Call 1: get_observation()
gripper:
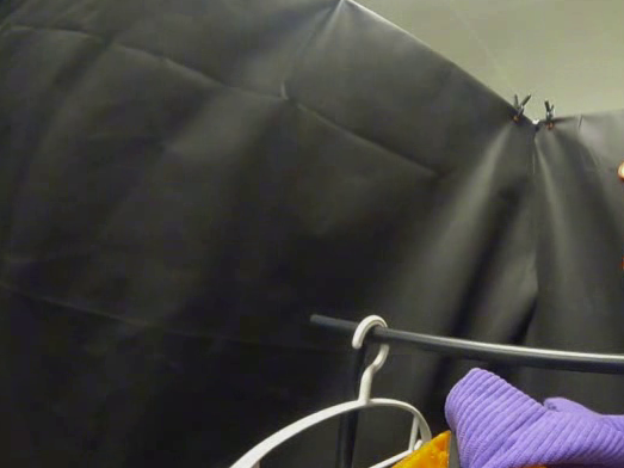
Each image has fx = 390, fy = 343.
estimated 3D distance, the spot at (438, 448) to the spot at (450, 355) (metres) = 0.177
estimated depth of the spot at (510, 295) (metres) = 0.714
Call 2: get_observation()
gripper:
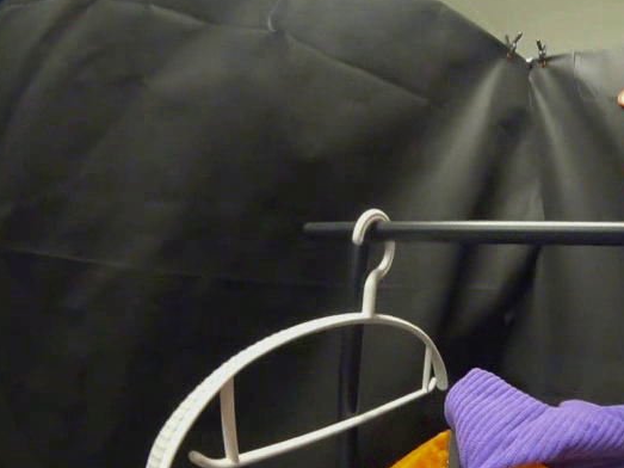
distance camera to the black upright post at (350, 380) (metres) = 0.277
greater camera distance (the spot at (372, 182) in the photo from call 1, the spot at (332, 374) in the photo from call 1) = spot at (372, 182) in the photo from call 1
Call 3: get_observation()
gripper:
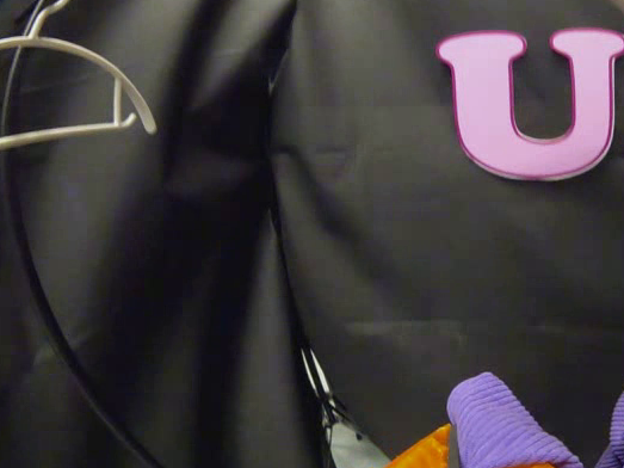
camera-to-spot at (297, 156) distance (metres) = 0.702
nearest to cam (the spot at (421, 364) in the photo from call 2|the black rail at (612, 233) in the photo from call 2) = black rail at (612, 233) in the photo from call 2
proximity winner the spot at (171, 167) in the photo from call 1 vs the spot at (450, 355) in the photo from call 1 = spot at (450, 355) in the photo from call 1
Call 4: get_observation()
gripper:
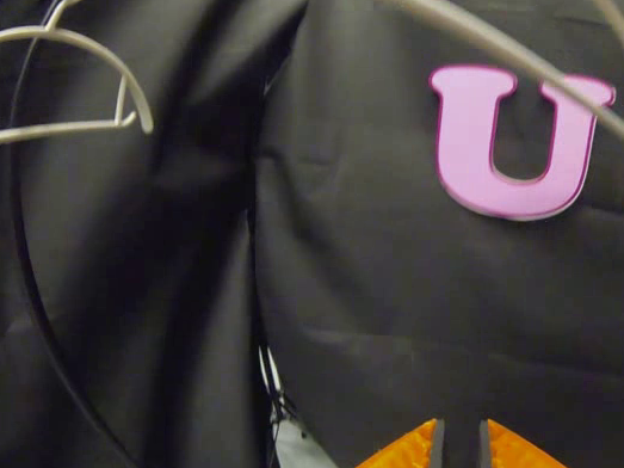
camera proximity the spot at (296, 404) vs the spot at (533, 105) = spot at (533, 105)
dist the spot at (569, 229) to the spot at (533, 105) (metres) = 0.241
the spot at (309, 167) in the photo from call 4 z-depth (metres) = 0.706
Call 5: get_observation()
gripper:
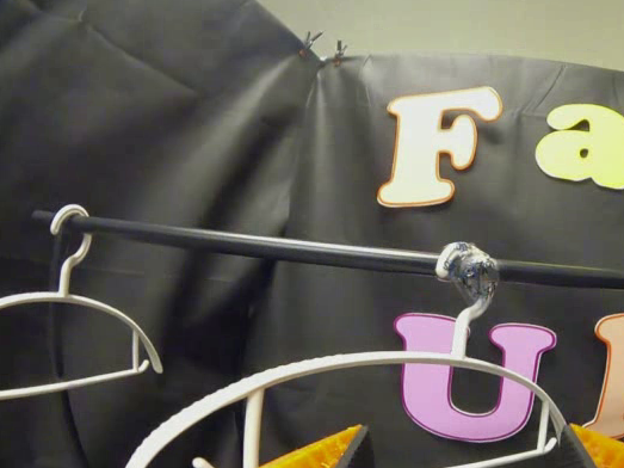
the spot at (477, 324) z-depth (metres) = 0.609
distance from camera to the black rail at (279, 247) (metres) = 0.272
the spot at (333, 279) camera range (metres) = 0.778
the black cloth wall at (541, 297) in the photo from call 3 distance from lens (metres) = 0.512
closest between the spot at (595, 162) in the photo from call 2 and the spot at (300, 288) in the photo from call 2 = spot at (300, 288) in the photo from call 2
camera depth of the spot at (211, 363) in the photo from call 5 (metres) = 0.712
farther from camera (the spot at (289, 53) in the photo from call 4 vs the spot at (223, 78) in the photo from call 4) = spot at (289, 53) in the photo from call 4
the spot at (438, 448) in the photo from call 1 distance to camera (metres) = 0.109
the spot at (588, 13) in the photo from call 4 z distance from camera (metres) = 0.409
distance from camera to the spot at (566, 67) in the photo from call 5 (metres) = 0.704
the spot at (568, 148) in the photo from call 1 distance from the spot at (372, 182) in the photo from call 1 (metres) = 0.628
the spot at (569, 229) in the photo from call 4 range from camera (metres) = 0.493
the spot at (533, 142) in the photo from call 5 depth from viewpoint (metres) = 0.674
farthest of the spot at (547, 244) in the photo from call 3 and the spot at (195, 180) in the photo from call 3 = spot at (195, 180) in the photo from call 3
